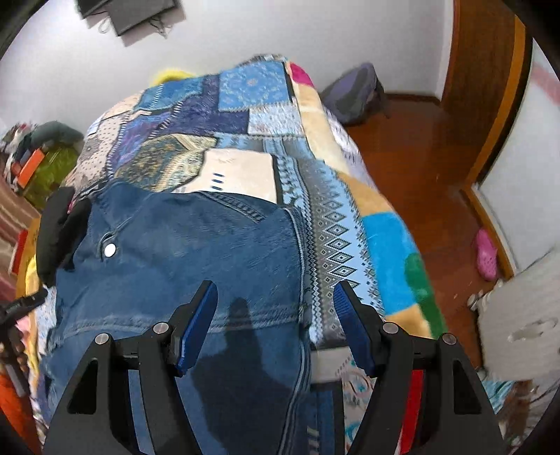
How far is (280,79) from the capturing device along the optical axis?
1.675 ft

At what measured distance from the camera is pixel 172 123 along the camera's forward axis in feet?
1.462

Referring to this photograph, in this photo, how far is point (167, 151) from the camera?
1.043ft

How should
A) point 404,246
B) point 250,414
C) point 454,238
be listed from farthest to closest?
point 454,238 → point 404,246 → point 250,414

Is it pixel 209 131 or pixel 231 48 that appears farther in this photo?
pixel 231 48

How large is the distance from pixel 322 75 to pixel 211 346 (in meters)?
1.563

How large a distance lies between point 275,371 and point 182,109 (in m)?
0.604

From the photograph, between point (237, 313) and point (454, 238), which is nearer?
point (237, 313)

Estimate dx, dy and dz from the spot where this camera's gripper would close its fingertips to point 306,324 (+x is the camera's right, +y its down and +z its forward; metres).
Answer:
(0.023, 0.031, 0.017)

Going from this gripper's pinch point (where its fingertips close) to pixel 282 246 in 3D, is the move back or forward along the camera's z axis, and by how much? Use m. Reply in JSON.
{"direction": "forward", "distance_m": 0.056}

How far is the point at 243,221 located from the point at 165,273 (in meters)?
0.090

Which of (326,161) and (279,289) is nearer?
(279,289)

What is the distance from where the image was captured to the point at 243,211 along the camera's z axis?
7.95 inches

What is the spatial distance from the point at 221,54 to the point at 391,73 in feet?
3.960

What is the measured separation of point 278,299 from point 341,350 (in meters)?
0.062

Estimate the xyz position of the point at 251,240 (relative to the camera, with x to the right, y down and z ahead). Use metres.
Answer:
(-0.019, 0.008, 0.189)

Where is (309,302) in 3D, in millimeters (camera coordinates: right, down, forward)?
(28, 54, 157)

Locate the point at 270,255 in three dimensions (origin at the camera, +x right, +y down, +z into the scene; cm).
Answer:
(-0.2, 2.0, 17.9)

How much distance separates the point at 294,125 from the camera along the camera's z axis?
0.448 meters

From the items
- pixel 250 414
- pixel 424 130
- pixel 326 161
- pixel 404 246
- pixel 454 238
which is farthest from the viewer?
pixel 424 130

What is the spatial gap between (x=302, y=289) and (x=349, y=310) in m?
0.071

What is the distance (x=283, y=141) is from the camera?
16.21 inches

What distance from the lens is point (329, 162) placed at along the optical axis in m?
0.399

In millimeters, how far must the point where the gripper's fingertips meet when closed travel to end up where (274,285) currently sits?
33

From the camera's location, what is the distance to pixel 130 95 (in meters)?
0.974

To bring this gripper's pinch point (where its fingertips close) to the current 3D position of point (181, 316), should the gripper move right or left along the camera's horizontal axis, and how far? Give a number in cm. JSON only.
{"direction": "left", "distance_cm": 3.9}

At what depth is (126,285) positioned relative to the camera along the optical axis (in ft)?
0.581
